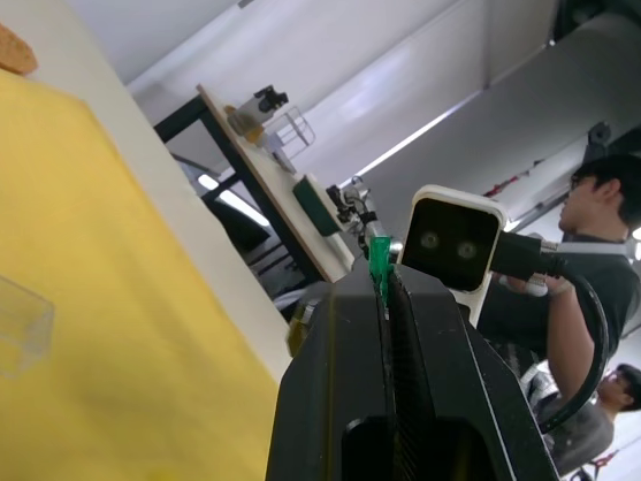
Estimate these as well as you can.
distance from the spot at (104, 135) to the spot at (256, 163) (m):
0.8
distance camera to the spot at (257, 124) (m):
1.4
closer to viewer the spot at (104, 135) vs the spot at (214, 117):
spot at (104, 135)
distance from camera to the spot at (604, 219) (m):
1.0
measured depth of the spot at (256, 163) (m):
1.3
